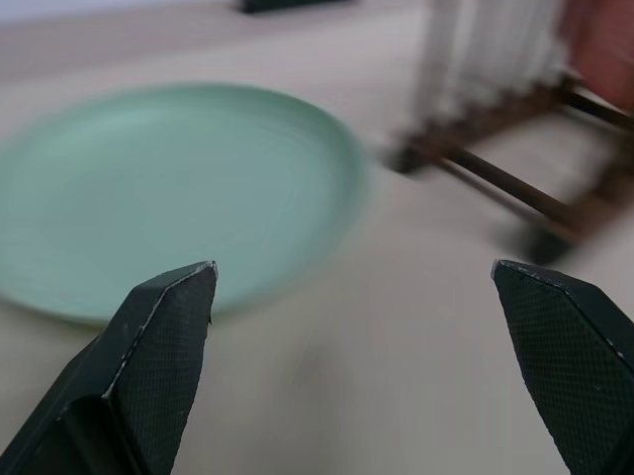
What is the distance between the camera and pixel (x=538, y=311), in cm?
Maybe 8.2 centimeters.
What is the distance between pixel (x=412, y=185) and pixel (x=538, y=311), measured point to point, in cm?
Just about 16.3 centimeters.
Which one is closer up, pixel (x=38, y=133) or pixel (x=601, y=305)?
The nearer one is pixel (x=601, y=305).
